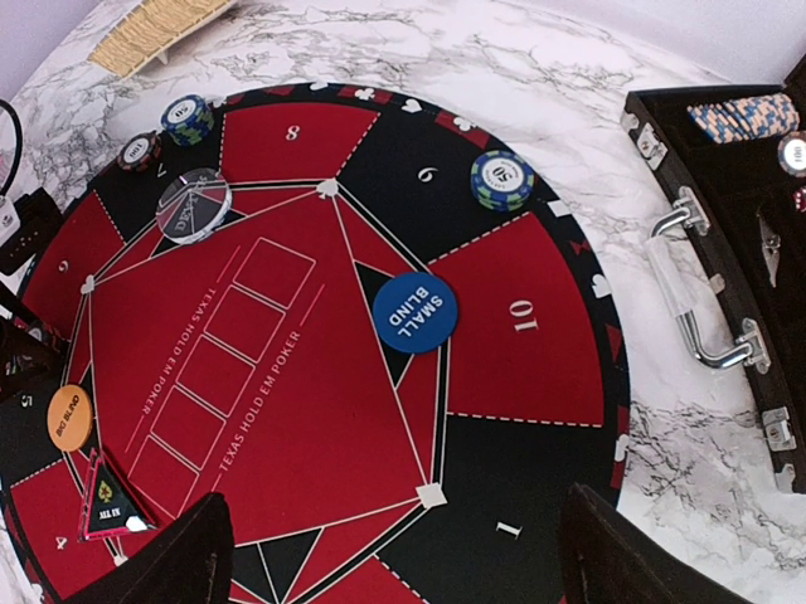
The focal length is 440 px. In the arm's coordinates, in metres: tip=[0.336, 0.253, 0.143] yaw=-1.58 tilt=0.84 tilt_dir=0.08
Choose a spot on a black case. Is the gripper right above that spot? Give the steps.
Black case: pixel (737, 181)
Going straight down, the gripper lands at: (419, 489)
Error right in the image ≈ 0.244 m
Error up in the image ≈ 0.179 m
Image right, in the arm's axes = (cos(yaw), sin(yaw)) = (cos(-1.58), sin(-1.58)) = (-0.009, -1.000)
Image up, in the arm's axes = (-sin(yaw), cos(yaw)) = (1.000, -0.009)
Move = error right × image right + error up × image up = 0.244 × (-0.009, -1.000) + 0.179 × (1.000, -0.009) = (0.177, -0.246) m
Target = tip + move = (0.336, 0.253) + (0.177, -0.246) = (0.513, 0.007) m
Distance to move = √(0.177² + (-0.246)²) = 0.303 m
Lined up (within 0.02 m)? 0.303 ≥ 0.02, so no
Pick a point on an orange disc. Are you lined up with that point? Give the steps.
Orange disc: pixel (71, 408)
Going straight down, the gripper lands at: (419, 489)
Error right in the image ≈ -0.242 m
Error up in the image ≈ 0.035 m
Image right, in the arm's axes = (cos(yaw), sin(yaw)) = (cos(-1.58), sin(-1.58)) = (-0.009, -1.000)
Image up, in the arm's axes = (-sin(yaw), cos(yaw)) = (1.000, -0.009)
Move = error right × image right + error up × image up = -0.242 × (-0.009, -1.000) + 0.035 × (1.000, -0.009) = (0.037, 0.242) m
Target = tip + move = (0.336, 0.253) + (0.037, 0.242) = (0.373, 0.495) m
Distance to move = √(0.037² + 0.242²) = 0.245 m
Lined up (within 0.02 m)? 0.245 ≥ 0.02, so no
